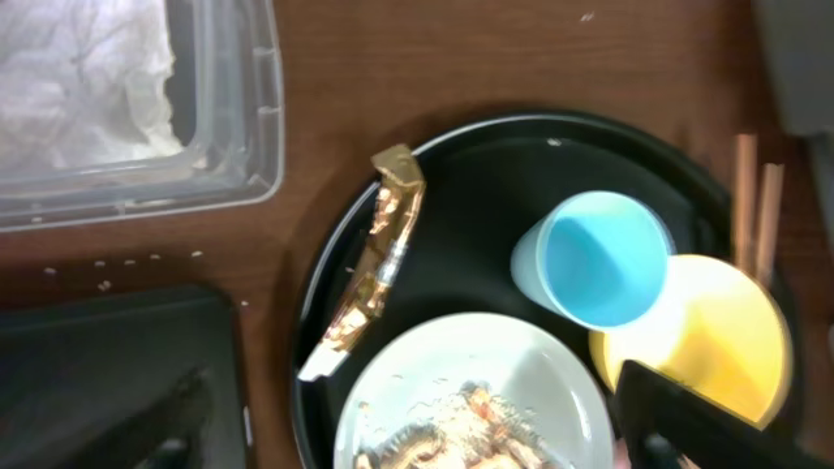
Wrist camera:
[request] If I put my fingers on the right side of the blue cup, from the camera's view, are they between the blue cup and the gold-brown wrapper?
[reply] No
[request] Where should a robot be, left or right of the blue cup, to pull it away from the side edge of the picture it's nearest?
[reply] Left
